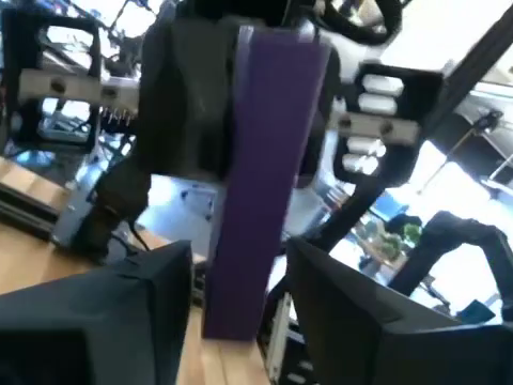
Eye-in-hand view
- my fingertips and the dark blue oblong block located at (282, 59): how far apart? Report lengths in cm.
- 6.1 cm
